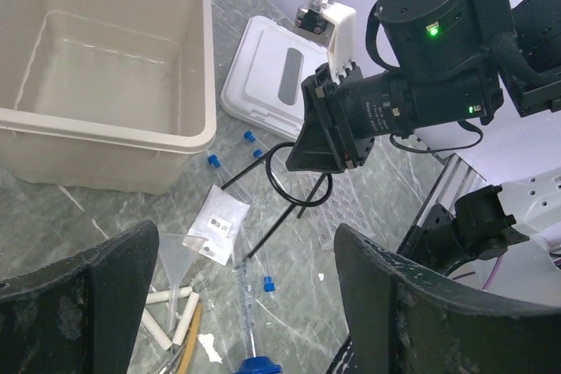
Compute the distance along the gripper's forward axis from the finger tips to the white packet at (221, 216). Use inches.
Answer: 6.8 inches from the fingertips.
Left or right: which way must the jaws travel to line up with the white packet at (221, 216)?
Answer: Left, that's it.
